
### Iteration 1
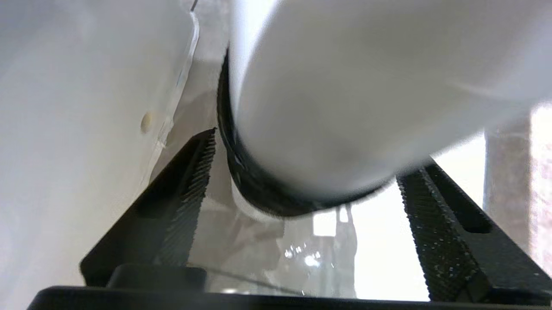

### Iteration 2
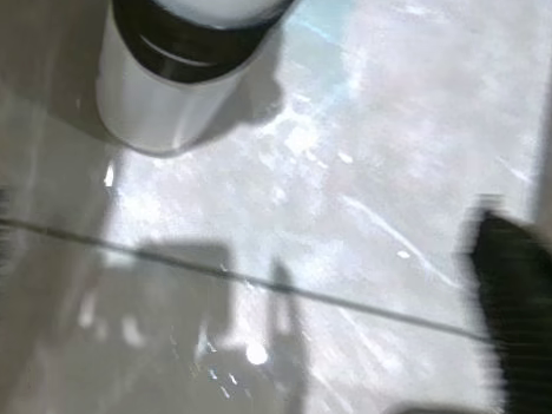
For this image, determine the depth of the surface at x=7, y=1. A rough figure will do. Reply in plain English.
The camera is 0.38 m from the surface at x=7, y=1.
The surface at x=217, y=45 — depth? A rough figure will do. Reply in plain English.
That's 0.23 m.
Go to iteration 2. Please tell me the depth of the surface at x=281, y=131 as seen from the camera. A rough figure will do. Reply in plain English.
It's about 0.41 m away.
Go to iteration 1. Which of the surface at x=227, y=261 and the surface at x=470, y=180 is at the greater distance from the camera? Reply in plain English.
The surface at x=470, y=180 is the farther one.
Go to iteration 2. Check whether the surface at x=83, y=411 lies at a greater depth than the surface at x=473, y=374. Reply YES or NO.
NO
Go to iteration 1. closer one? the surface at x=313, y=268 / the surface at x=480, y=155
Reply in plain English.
The surface at x=313, y=268 is the nearer one.
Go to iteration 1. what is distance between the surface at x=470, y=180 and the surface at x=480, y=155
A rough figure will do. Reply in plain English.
Just about 0.03 m.
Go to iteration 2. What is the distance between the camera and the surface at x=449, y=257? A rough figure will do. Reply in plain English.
Maybe 0.42 m.
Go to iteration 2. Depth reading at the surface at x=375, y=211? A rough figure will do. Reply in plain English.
About 0.42 m.
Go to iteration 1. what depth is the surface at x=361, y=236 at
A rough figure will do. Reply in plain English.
Maybe 0.25 m.
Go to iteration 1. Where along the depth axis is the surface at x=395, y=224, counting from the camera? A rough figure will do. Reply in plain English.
About 0.26 m from the camera.
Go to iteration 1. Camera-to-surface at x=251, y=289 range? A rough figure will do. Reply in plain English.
0.23 m.
